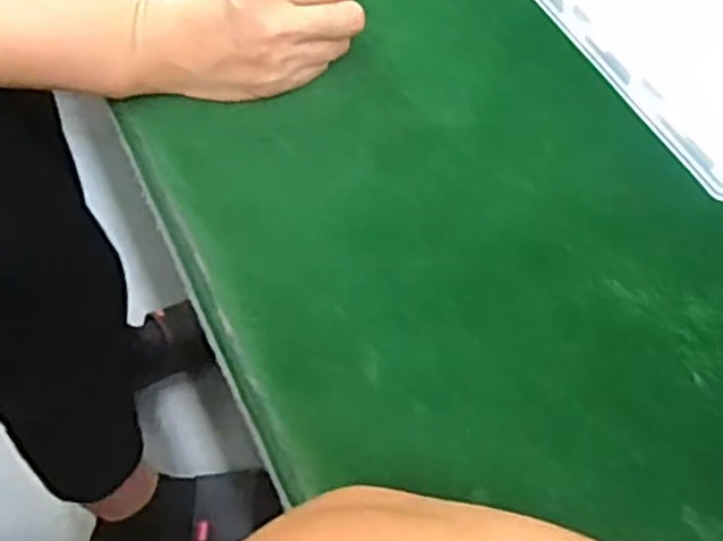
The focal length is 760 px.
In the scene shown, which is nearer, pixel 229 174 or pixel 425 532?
pixel 425 532

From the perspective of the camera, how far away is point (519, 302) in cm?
35.8

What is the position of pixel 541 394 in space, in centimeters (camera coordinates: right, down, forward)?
(7.9, 5.3, 33.5)

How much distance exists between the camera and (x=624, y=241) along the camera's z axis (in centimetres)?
36.9

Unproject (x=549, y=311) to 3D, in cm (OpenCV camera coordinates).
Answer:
(8.8, 1.9, 35.4)

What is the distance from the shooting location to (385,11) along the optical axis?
47.7 centimetres

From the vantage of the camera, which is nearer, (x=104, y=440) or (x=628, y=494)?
(x=628, y=494)

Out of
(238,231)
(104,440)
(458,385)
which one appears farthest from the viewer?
(104,440)

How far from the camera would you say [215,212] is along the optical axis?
39.4cm

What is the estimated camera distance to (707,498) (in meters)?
0.303

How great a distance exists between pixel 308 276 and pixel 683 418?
0.181m

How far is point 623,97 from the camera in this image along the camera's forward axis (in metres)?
0.409

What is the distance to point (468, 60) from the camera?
449 mm

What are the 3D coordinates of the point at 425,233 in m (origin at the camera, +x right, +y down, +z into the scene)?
(0.033, -0.019, 0.385)

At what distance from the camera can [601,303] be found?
353mm

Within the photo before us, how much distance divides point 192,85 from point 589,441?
0.279 m

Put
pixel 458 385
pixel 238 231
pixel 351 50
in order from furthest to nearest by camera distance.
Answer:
pixel 351 50 → pixel 238 231 → pixel 458 385

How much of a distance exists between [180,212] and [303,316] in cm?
8.5

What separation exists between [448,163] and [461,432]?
14.7cm

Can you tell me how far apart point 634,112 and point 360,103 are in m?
0.156

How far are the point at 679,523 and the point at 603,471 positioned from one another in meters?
0.034

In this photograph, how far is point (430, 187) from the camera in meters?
0.401
